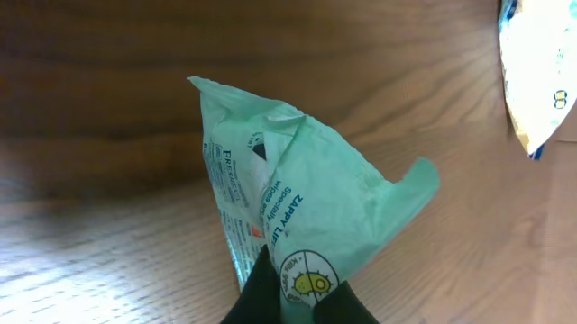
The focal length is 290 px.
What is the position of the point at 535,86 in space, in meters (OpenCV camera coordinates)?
(0.275, -0.081, 0.318)

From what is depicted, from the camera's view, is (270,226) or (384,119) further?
(384,119)

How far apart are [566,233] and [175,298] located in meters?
0.673

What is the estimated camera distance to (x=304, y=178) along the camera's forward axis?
0.076 metres

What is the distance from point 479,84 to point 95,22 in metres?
0.312

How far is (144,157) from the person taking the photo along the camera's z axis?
114 millimetres

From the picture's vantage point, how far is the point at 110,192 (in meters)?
0.109

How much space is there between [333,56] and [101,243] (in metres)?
0.144

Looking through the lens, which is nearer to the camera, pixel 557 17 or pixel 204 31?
pixel 204 31

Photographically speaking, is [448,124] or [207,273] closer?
[207,273]

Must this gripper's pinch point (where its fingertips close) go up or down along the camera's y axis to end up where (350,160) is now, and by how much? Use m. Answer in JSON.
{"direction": "up", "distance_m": 0.035}

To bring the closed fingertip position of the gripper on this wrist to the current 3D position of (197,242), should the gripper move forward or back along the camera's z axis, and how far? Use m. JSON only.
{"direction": "forward", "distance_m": 0.037}

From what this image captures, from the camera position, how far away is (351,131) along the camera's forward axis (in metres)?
0.182

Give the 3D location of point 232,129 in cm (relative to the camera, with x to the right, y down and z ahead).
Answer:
(-1.7, -1.0, 9.2)

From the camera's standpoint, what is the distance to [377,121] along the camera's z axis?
0.196 metres

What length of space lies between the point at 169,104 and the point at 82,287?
0.076m

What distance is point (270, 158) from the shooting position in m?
0.081

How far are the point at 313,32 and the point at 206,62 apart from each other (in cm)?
6.3

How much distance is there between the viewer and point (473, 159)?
0.295 metres

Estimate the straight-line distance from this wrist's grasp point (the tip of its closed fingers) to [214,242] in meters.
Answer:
0.054

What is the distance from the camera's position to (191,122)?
0.405 feet

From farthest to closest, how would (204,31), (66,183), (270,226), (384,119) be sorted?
1. (384,119)
2. (204,31)
3. (66,183)
4. (270,226)

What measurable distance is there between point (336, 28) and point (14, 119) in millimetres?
149

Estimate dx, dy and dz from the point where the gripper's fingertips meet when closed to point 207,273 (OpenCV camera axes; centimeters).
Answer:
(-3.6, 1.8, 4.2)

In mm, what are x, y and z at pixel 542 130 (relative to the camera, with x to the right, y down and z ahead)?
(305, -36, 344)

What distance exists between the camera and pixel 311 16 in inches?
6.02

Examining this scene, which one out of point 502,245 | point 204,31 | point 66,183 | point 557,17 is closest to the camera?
point 66,183
